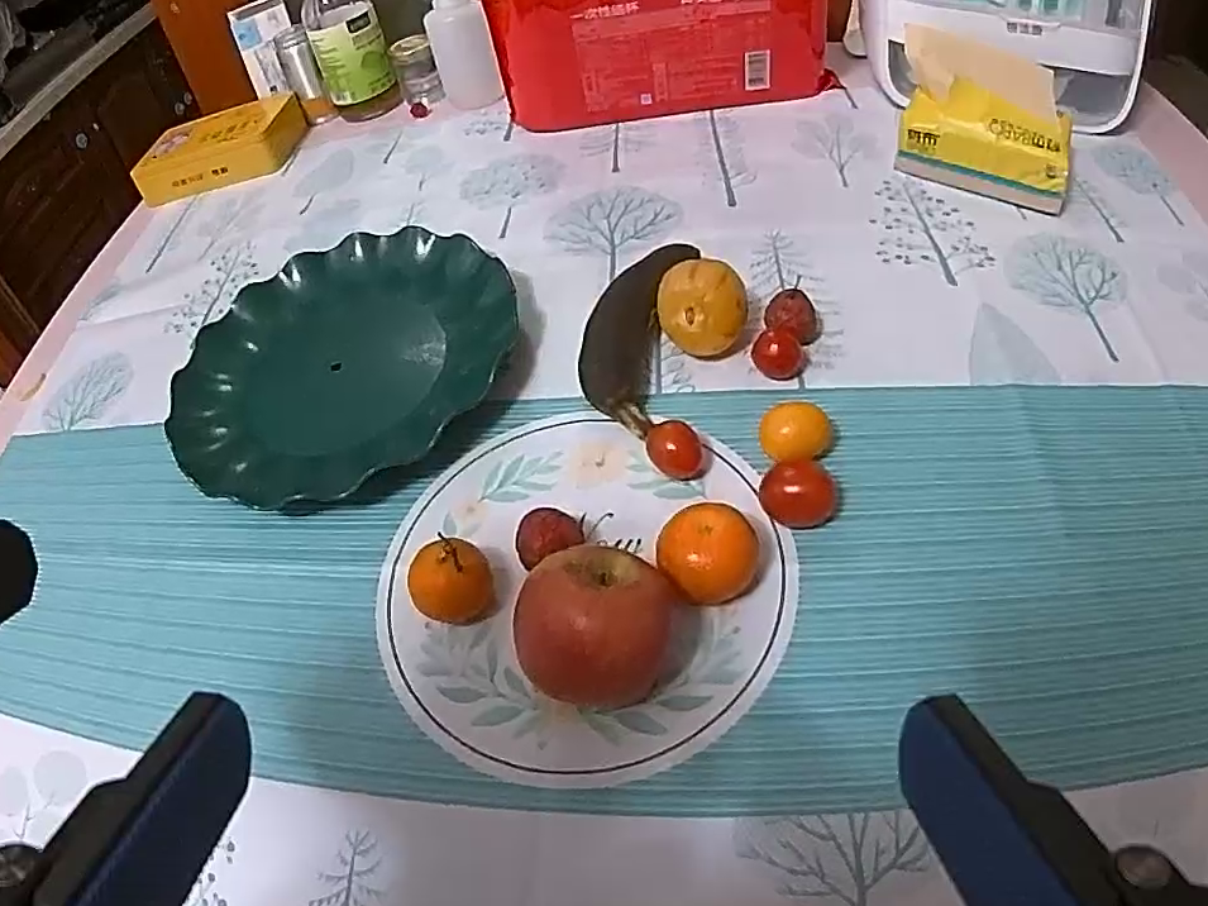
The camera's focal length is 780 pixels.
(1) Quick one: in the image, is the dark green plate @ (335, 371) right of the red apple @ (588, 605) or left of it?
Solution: left
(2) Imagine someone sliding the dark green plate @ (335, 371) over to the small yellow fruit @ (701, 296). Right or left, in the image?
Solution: right
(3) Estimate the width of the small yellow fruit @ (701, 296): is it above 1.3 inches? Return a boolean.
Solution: true
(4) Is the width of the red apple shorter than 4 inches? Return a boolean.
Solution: true
